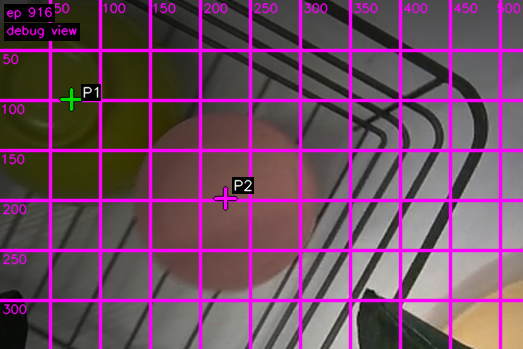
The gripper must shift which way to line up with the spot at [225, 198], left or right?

right

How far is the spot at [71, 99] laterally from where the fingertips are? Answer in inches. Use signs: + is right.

-2.3

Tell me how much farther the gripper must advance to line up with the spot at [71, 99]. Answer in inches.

5.4

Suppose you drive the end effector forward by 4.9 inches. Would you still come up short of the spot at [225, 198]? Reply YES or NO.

NO

